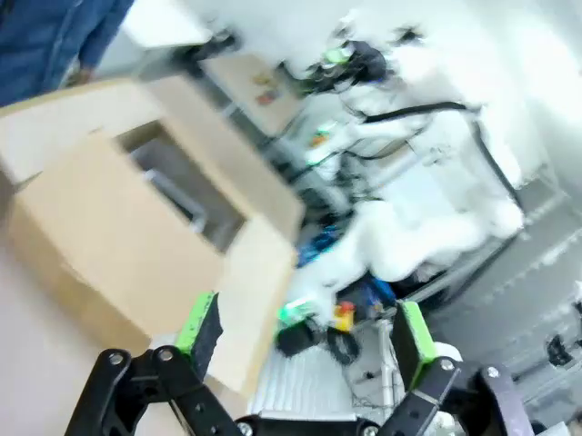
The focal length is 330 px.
**What's the range from the camera to pixel (378, 28)?
1. 2476 centimeters
2. 623 centimeters
3. 312 centimeters
4. 1242 centimeters**
3

**Roughly how far is pixel (527, 137) from pixel (545, 34) in the actual scene?
1. 183 centimeters
2. 123 centimeters
3. 274 centimeters**
1

**Let me know the depth of pixel (439, 33).
1. 158 centimeters
2. 301 centimeters**
2

**Tell me if pixel (527, 137) is nearer to the camera than 200 centimeters.
1. Yes
2. No**
2

**Compute the depth of pixel (545, 34) in camera coordinates.
1. 437 centimeters
2. 286 centimeters
3. 187 centimeters**
3

**Estimate the camera's range to pixel (44, 306).
1. 49 centimeters
2. 33 centimeters
3. 72 centimeters**
2

**Along the viewing direction, how far away is pixel (275, 14)?
1. 146 centimeters
2. 317 centimeters**
2

